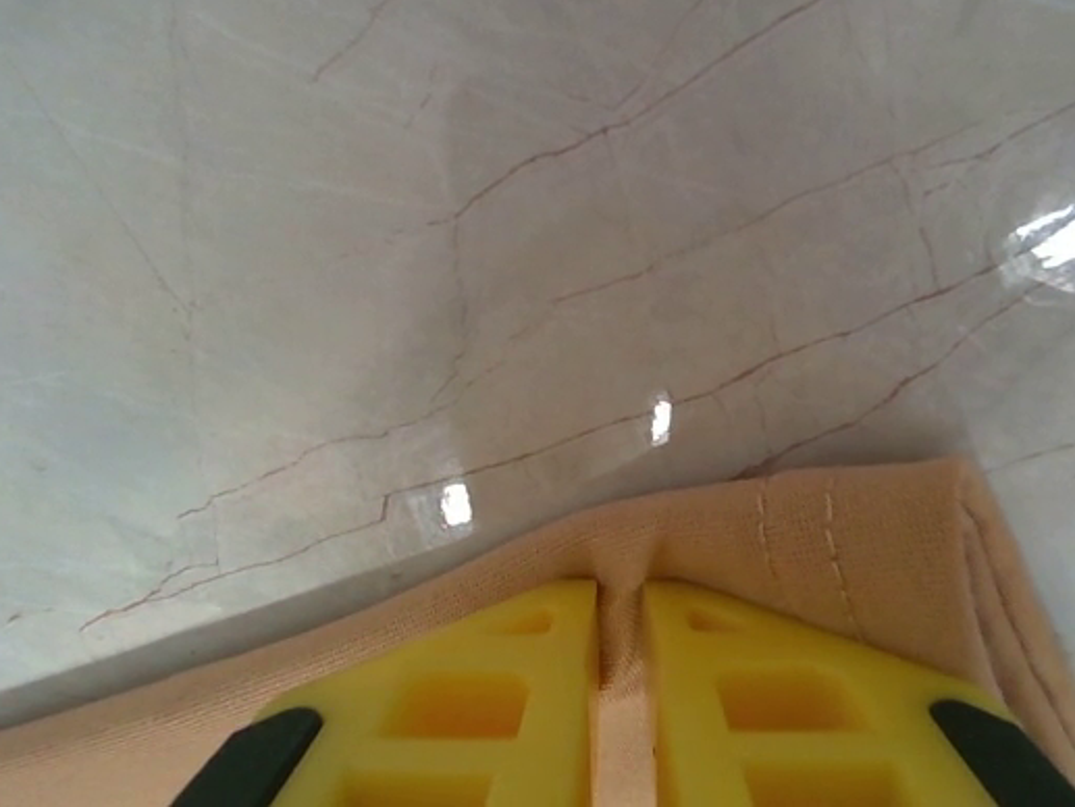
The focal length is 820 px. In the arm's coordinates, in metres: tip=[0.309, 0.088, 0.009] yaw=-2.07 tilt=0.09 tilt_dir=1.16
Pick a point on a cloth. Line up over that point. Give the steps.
Cloth: pixel (897, 556)
Going straight down, the gripper lands at: (620, 618)
Gap right in the image ≈ 0.028 m
Gap up in the image ≈ 0.016 m
Image right, in the arm's axes = (cos(yaw), sin(yaw)) = (cos(-2.07), sin(-2.07)) = (-0.479, -0.878)
Image up, in the arm's axes = (-sin(yaw), cos(yaw)) = (0.878, -0.479)
Move = gap right × image right + gap up × image up = 0.028 × (-0.479, -0.878) + 0.016 × (0.878, -0.479) = (0.001, -0.032) m
New position = tip + move = (0.309, 0.088) + (0.001, -0.032) = (0.310, 0.056) m
Length of the move = √(0.001² + (-0.032)²) = 0.032 m
Lined up before moving (within 0.02 m)? 0.032 ≥ 0.02, so no
